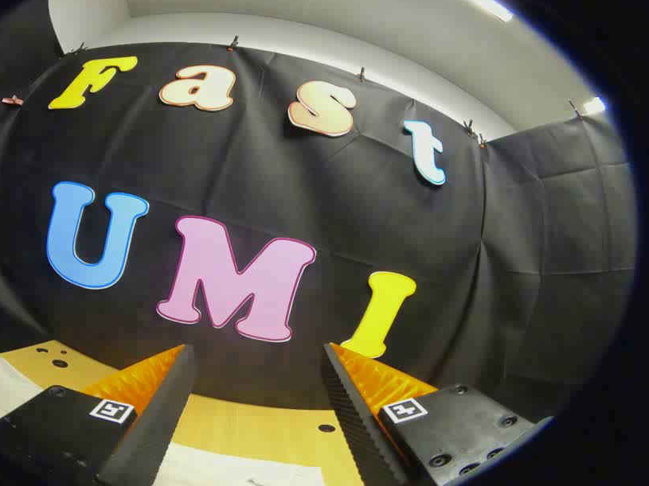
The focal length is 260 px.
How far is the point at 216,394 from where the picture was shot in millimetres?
573

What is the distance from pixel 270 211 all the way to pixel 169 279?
29.7cm

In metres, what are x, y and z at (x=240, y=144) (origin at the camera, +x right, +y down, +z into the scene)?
(-0.191, -0.272, 0.546)

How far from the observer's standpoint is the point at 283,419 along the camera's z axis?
0.58 metres

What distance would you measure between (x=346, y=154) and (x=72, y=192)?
74.8 cm

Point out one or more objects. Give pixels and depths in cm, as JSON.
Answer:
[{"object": "desk", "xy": [259, 422], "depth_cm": 53.2}]

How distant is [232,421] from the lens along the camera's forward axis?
1.636 feet

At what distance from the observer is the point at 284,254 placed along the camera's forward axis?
572 mm

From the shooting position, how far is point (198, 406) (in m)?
0.52

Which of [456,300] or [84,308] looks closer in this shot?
[84,308]

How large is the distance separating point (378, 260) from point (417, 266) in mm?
143

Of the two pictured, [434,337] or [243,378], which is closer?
[243,378]

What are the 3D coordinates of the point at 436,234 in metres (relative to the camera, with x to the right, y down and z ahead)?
(0.356, -0.028, 0.746)

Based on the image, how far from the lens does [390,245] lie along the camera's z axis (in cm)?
68.0

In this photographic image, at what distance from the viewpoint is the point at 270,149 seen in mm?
573

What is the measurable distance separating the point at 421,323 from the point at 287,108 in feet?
2.65

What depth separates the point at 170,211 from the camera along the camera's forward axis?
49.5 cm

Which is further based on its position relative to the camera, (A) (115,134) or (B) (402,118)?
(B) (402,118)
